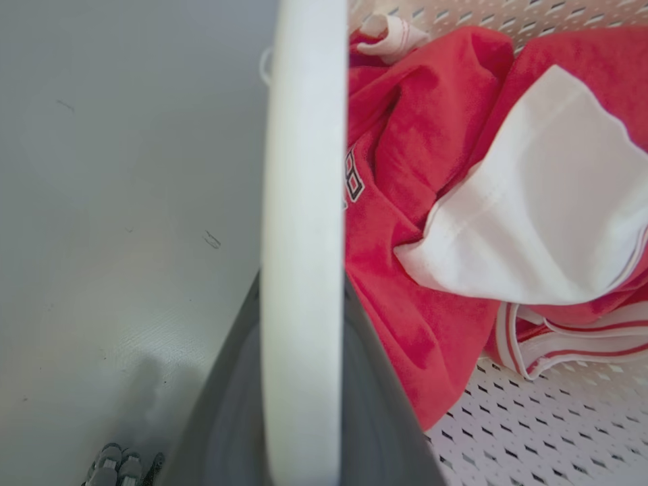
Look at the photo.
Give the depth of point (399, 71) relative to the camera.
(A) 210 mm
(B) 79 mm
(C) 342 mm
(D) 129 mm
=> D
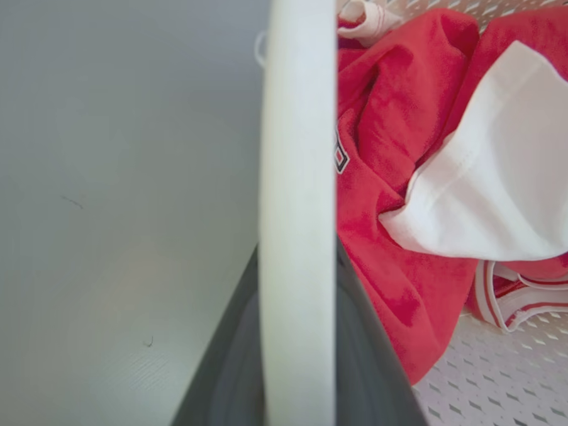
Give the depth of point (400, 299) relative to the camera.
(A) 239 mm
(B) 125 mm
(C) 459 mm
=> B
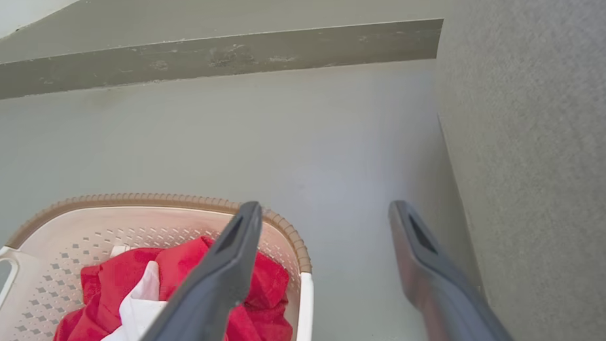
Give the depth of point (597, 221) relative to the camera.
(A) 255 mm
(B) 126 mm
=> B
